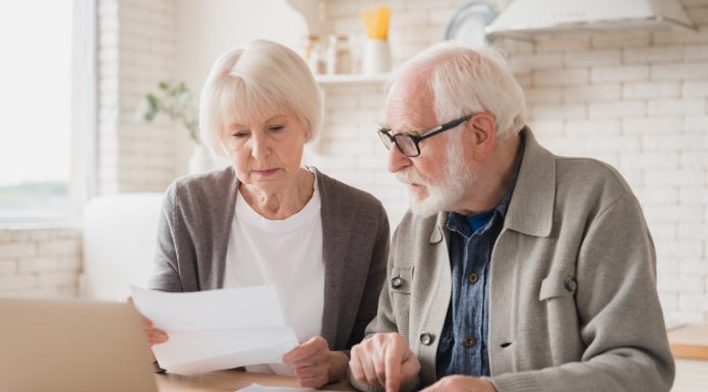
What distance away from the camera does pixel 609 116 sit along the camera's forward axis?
4.25 metres

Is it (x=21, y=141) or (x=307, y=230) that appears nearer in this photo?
(x=307, y=230)

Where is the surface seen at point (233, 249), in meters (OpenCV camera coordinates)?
(-0.28, 0.13, 2.23)

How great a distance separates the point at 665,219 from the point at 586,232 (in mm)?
2717

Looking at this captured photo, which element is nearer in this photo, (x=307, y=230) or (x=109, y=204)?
(x=307, y=230)

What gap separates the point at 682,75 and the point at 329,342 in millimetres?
2586

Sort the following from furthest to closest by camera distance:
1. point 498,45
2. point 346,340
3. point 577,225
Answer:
point 498,45 > point 346,340 > point 577,225

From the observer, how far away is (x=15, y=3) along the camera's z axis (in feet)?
15.2

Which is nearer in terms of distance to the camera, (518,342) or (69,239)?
(518,342)

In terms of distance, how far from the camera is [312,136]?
228cm

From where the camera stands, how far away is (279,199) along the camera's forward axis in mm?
2258

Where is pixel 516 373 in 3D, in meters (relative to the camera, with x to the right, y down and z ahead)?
(0.25, 0.28, 1.48)

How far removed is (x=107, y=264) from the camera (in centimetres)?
471

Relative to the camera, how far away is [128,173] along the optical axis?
16.5 ft

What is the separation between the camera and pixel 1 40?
4.57 metres

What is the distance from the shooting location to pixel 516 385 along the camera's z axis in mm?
1447

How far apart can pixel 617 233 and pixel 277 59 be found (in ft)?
3.04

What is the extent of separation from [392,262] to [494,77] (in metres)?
0.45

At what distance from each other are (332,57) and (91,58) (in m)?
1.33

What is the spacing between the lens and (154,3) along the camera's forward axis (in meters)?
5.19

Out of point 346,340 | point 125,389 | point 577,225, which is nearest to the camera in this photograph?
point 125,389

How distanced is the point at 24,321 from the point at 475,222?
2.91 feet

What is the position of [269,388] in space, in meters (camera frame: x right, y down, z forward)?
(-0.16, 0.35, 1.73)
